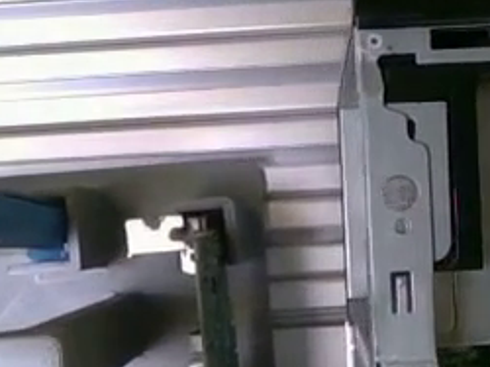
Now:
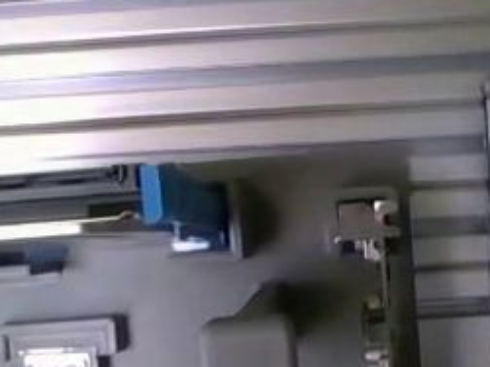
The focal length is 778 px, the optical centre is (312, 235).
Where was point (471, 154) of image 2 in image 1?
[328, 163]
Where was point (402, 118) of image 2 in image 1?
[257, 128]
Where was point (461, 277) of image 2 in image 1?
[318, 287]
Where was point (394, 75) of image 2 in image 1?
[249, 85]
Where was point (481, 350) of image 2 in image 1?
[336, 360]
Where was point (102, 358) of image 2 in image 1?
out of view
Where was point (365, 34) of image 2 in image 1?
[220, 44]
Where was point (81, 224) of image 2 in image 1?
out of view
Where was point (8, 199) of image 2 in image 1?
out of view
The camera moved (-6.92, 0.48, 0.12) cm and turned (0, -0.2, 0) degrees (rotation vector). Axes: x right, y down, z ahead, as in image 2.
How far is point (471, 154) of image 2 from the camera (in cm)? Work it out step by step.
Match in image 1: (328, 163)
Lens distortion: small
Corrected for the turn = (328, 163) rotated by (0, 0.2, 0) degrees = (331, 163)
Disparity in x = 331 − 471 = -140 px
Pixels from centre = 331 − 312 = 19 px
Depth = (focal length × move right − pixels from centre × move ahead) / disparity = (778 × (-6.92) − 19 × 0.12) / (-140) = (-5383.76 − 2.28) / (-140) = -5386.04 / (-140) = 38.5 cm
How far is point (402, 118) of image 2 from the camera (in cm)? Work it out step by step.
Match in image 1: (257, 128)
Lens distortion: small
Corrected for the turn = (257, 128) rotated by (0, 0.2, 0) degrees = (260, 128)
Disparity in x = 260 − 402 = -142 px
Pixels from centre = 260 − 312 = -52 px
Depth = (focal length × move right − pixels from centre × move ahead) / disparity = (778 × (-6.92) − (-52) × 0.12) / (-142) = (-5383.76 − (-6.24)) / (-142) = -5377.52 / (-142) = 37.9 cm
